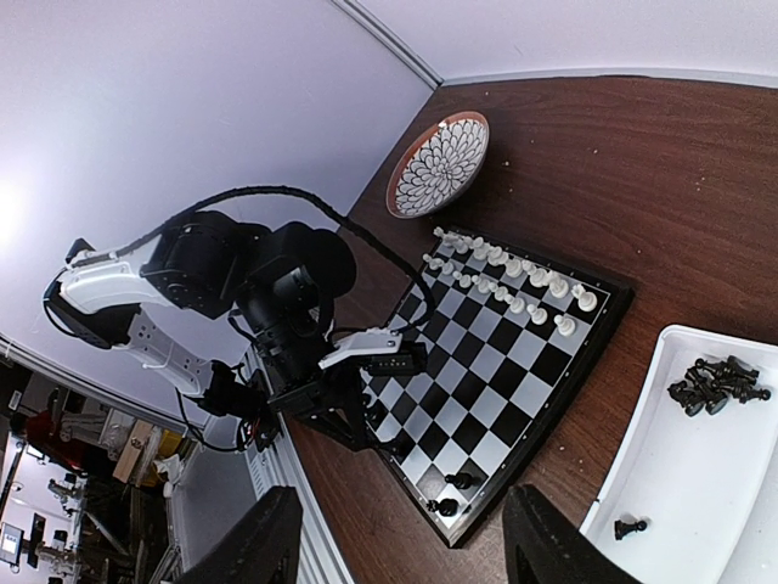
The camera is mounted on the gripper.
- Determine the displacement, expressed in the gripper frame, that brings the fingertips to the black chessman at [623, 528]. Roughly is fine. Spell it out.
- Right: one hundred sixty-two millimetres; down: one hundred sixty-three millimetres; forward: eighty-one millimetres.
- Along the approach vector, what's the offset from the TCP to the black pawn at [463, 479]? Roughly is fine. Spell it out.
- One hundred eighty-two millimetres.
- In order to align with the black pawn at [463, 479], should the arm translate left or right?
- Right.
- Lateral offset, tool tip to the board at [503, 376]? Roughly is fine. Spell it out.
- Right: ninety-nine millimetres.
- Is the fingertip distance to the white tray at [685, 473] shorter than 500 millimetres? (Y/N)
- Y.
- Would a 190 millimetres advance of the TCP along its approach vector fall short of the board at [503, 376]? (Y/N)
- Y.
